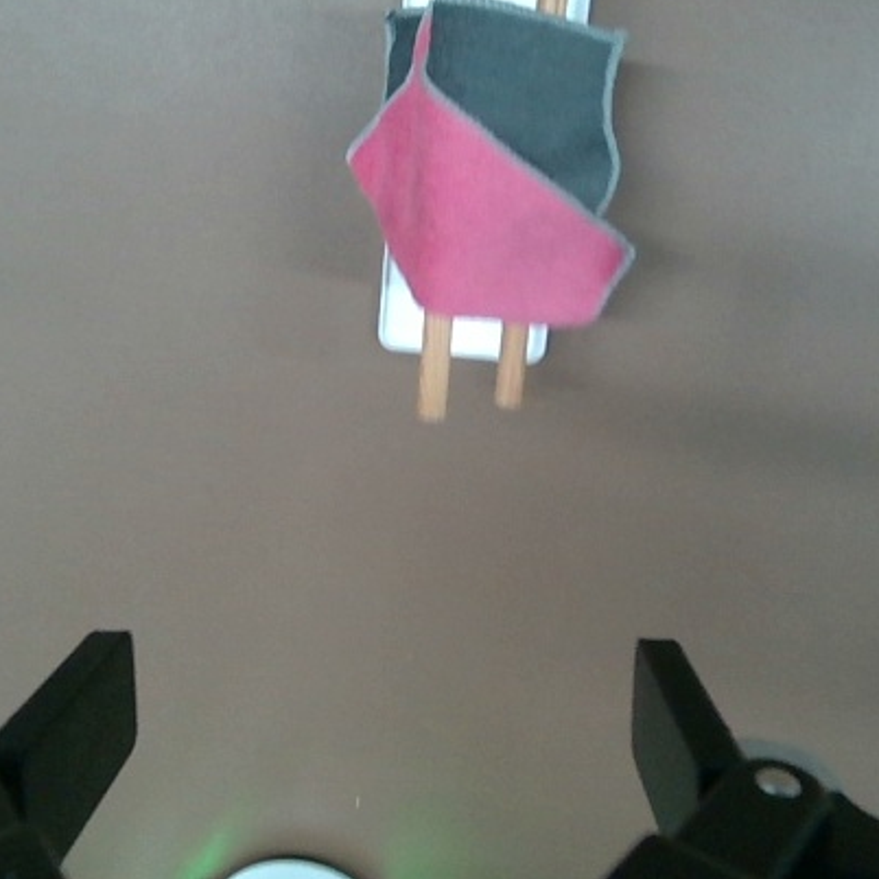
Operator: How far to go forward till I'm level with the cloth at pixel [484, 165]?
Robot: 228 mm
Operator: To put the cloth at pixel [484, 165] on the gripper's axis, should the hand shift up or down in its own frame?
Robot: up
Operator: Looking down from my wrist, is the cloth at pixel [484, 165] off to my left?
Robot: no
